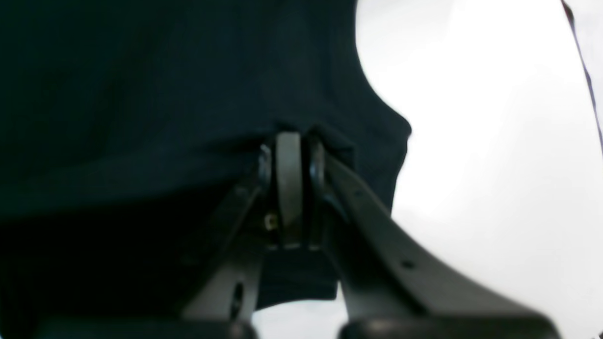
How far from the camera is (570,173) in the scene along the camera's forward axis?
0.26m

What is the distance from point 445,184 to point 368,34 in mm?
143

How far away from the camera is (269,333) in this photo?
0.17m

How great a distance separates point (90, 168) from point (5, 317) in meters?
0.08

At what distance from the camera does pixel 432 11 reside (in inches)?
9.74

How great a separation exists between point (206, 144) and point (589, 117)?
382mm

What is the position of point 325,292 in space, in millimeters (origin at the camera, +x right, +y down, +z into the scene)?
(15, 78, 170)

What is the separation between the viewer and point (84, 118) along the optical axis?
0.15m

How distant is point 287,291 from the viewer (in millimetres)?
166

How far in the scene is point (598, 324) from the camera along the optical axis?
0.25m

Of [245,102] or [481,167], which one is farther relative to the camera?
[481,167]

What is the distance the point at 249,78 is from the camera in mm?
175

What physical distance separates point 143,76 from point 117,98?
19mm

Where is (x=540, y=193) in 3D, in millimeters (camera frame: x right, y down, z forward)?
(226, 22, 251)

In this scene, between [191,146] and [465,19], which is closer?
[191,146]

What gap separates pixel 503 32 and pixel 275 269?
12.13 inches

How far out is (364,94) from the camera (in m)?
0.19

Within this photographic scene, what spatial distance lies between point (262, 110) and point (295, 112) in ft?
0.07

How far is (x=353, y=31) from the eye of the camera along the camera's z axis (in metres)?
0.20

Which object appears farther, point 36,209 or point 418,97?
point 418,97

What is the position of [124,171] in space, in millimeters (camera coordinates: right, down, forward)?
(-98, 1, 148)
